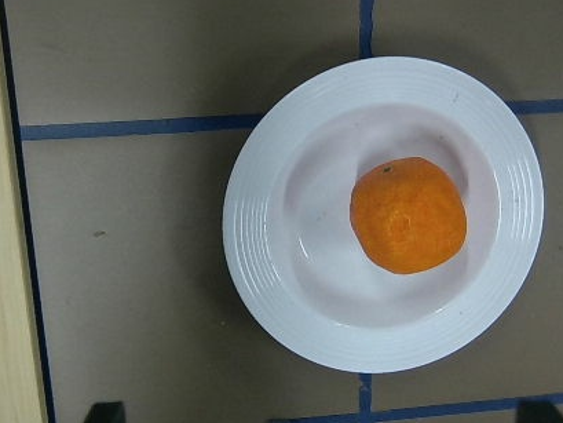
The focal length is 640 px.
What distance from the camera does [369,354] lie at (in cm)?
47.6

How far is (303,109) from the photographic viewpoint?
1.394ft

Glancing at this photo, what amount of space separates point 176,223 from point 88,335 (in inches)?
4.15

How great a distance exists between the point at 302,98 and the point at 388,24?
8.8 centimetres

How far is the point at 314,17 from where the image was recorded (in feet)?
1.44

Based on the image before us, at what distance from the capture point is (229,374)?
0.49m

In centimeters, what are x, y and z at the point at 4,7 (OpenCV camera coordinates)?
(-18.3, -13.5, 41.2)

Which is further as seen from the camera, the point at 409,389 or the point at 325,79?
the point at 409,389

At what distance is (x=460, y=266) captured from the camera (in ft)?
1.57

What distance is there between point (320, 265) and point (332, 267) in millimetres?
10

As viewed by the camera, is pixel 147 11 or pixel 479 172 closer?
pixel 147 11

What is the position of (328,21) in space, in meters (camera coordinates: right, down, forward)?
(0.033, -0.133, 0.440)

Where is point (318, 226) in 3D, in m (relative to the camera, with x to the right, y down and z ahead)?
(0.027, 0.011, 0.466)

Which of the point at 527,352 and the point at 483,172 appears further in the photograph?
the point at 527,352

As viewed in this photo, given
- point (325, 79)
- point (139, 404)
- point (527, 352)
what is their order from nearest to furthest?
1. point (325, 79)
2. point (139, 404)
3. point (527, 352)

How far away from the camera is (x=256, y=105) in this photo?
447mm

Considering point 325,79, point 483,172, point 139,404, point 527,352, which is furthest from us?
point 527,352

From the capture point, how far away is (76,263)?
0.46 meters

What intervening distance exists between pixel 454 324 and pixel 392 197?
0.13 meters

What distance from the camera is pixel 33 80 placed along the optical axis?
0.42 m

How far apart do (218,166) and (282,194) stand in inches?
2.02

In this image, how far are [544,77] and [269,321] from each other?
0.27 metres

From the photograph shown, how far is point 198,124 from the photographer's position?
1.458ft
